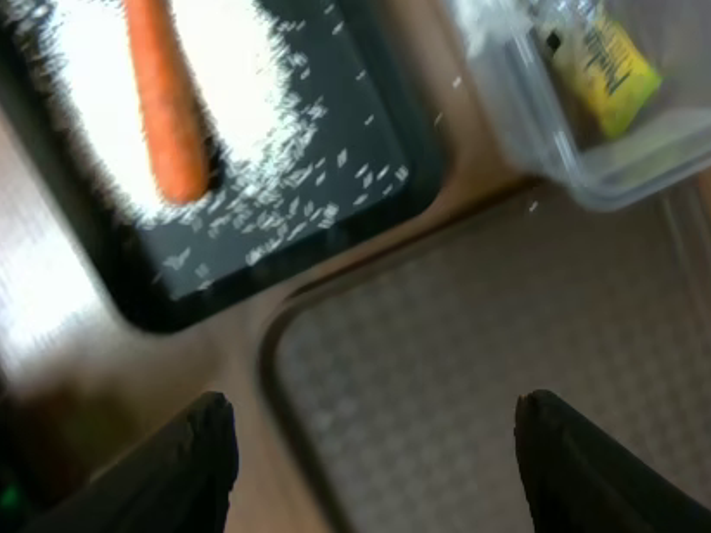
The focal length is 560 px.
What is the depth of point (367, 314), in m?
0.34
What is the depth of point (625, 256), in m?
0.36
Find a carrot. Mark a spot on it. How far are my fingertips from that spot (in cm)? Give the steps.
Where the fingertips would meet: pixel (365, 421), depth ≈ 9.5 cm
Carrot: pixel (172, 128), depth ≈ 29.2 cm
Ahead = object depth − fingertip depth = 29.2 − 9.5 = 19.7 cm
Right of the fingertips ≈ -10.3 cm
Down from the fingertips ≈ -8.3 cm
Straight-line distance = √(ahead² + right² + down²) = √(19.7² + (-10.3)² + (-8.3)²) = 23.7 cm
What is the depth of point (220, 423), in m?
0.09
